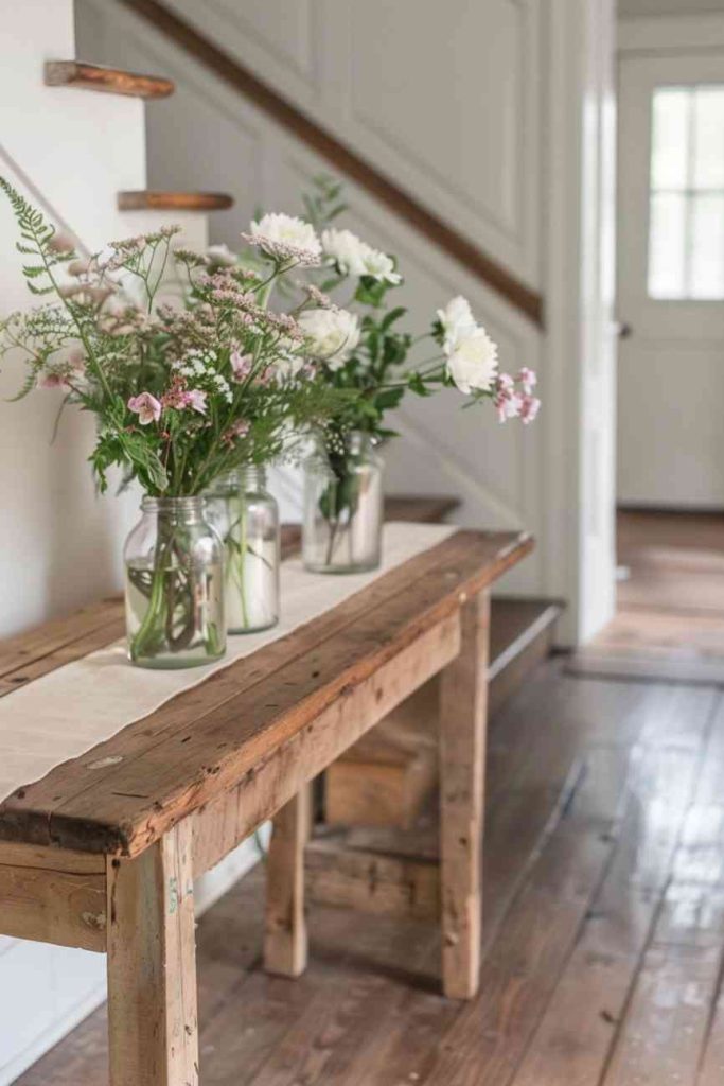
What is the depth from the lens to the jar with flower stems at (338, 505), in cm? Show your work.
Opposite edges: (354, 436), (349, 574)
Physical size across the view ~ 22.2 cm
Size in the image = sqrt((354 - 349)**2 + (574 - 436)**2) = 138 px
Focal length ~ 1520 px
Depth = focal length * physical size / size in the image = 1520 * 22.2 / 138 = 244.5 cm
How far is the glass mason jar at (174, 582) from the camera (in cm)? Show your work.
Opposite edges: (172, 498), (176, 668)
Physical size across the view ~ 21.4 cm
Size in the image = sqrt((176 - 172)**2 + (668 - 498)**2) = 170 px
Depth = focal length * physical size / size in the image = 1520 * 21.4 / 170 = 191.3 cm
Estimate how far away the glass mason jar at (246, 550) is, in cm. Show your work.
Opposite edges: (236, 470), (264, 630)
Physical size across the view ~ 22.3 cm
Size in the image = sqrt((264 - 236)**2 + (630 - 470)**2) = 162 px
Depth = focal length * physical size / size in the image = 1520 * 22.3 / 162 = 209.2 cm
